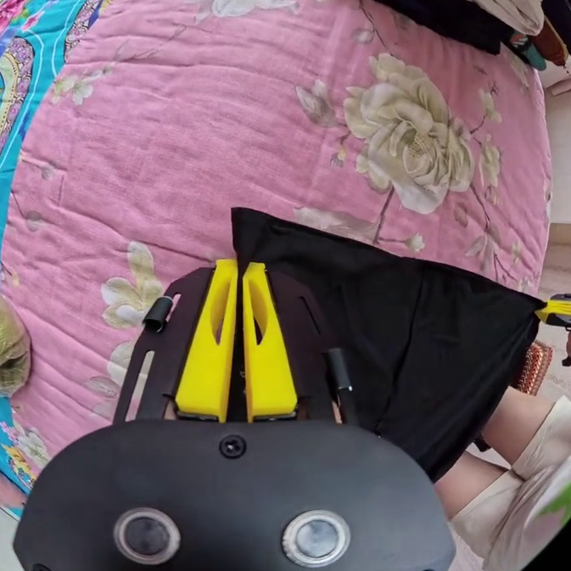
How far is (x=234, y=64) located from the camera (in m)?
0.149

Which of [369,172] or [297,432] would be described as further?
[369,172]

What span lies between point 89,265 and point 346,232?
0.773 ft

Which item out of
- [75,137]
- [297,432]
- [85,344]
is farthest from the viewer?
[85,344]

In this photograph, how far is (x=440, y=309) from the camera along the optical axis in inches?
10.16

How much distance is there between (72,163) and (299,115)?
8.37 inches

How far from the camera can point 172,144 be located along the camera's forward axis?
0.512ft

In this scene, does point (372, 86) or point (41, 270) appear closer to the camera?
point (41, 270)

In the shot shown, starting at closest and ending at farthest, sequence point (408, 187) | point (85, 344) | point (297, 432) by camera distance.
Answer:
point (297, 432) < point (85, 344) < point (408, 187)

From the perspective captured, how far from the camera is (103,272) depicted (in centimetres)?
16.6

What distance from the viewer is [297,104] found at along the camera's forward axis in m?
0.172

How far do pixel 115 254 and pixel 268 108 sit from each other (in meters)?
0.183

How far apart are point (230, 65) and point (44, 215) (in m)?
0.225

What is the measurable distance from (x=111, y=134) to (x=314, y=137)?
18.1 cm

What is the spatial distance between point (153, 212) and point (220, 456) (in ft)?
0.590

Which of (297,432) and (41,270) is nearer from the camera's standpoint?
(297,432)

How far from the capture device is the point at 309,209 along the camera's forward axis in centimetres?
19.9

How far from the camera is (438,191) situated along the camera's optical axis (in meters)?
0.226

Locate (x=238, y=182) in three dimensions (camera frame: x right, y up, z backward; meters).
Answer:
(-0.036, 0.082, -0.177)

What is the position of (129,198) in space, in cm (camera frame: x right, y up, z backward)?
(-12.7, 7.1, -15.8)

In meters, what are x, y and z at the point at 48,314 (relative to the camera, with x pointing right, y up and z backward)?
(-0.232, -0.037, -0.160)

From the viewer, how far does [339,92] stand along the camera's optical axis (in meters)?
0.178

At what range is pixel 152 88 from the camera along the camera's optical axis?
0.138 m
